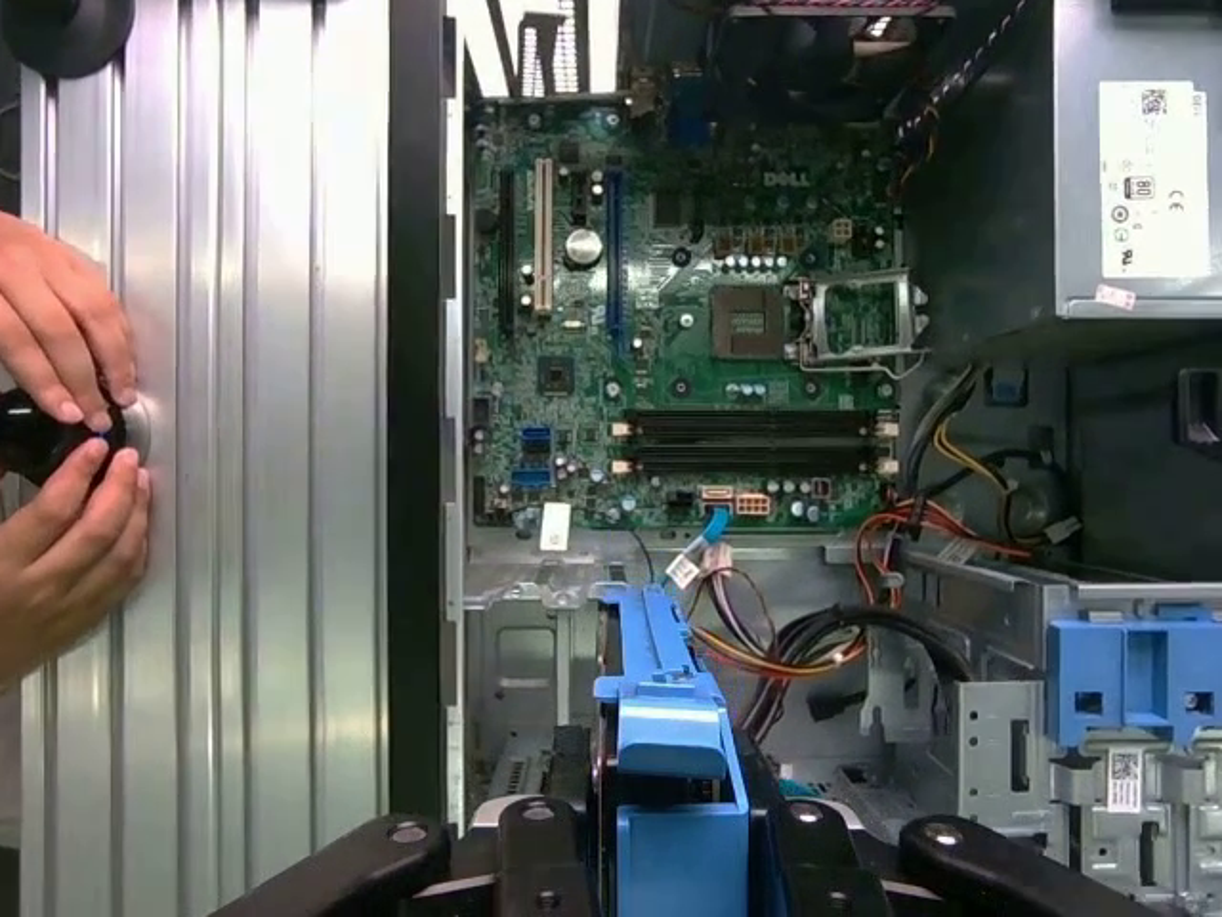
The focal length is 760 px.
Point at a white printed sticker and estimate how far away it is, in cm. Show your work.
Position in the image: (1152, 123)
Edge pixels: (1155, 83), (1155, 277)
Span in pixels = 277 - 83 = 194 px
Real span ≈ 7.7 cm
Distance = focal length * real span / span in pixels = 760 * 7.7 / 194 = 30.2 cm
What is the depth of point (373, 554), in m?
0.45
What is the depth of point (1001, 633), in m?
0.32
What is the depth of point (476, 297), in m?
0.43
